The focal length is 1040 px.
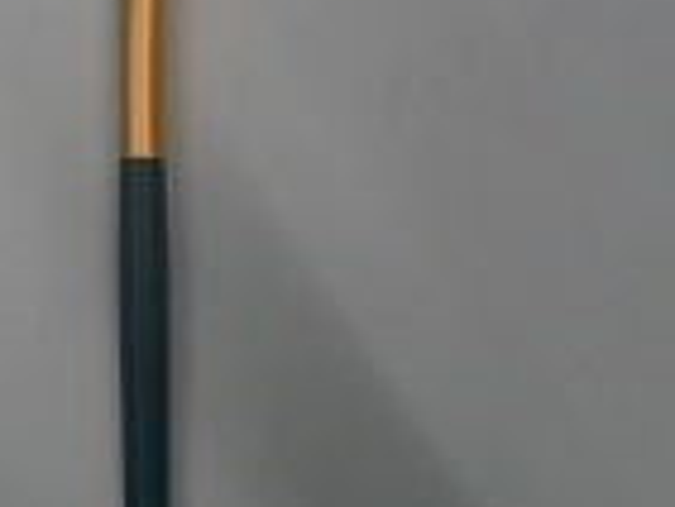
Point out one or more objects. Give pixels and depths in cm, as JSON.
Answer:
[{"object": "brush", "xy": [146, 275], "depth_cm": 16.0}]

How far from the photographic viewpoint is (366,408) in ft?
0.546

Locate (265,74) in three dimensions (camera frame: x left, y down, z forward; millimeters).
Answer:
(12, -29, 168)

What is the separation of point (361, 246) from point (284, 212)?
0.044 feet

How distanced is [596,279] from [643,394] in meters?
0.019

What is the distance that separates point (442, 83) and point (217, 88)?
37mm

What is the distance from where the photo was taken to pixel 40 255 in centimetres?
16.4

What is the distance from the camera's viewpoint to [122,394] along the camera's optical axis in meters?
0.162

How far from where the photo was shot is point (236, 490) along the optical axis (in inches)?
6.47

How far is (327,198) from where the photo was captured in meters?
0.168

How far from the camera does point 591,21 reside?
172 millimetres

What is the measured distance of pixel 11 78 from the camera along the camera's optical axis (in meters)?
0.166

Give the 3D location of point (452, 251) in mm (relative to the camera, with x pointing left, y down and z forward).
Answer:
(-18, -1, 169)

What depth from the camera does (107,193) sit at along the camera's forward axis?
166 mm

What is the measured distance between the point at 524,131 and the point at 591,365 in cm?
3.8
